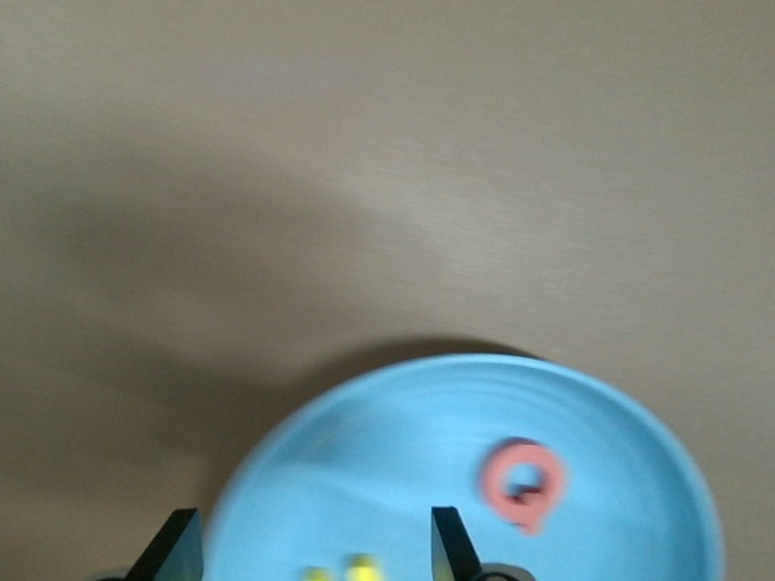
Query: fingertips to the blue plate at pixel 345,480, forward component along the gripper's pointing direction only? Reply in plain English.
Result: That'd be 0.045 metres.
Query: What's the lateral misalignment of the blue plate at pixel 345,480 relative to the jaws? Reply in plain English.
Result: For the blue plate at pixel 345,480: 0.009 metres right.
